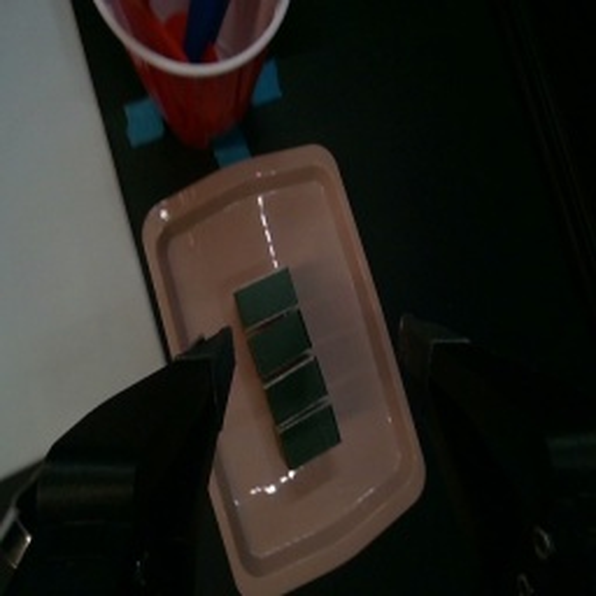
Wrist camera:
If I'm looking through this camera, how far away is the dark green sushi roll at 285,366? In inches, please. Roughly 9.9 inches.
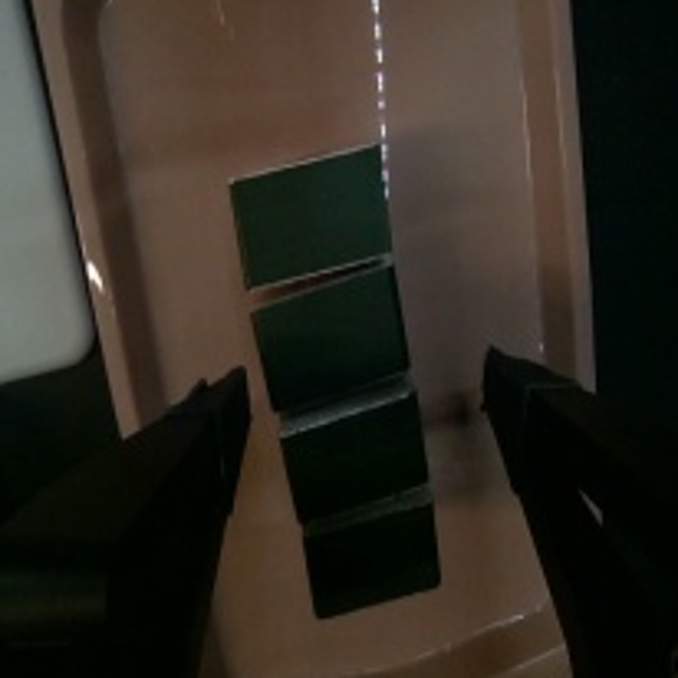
If I'm looking through this camera, how far away is the sushi roll at 340,366? In inches, please. Roughly 4.9 inches.
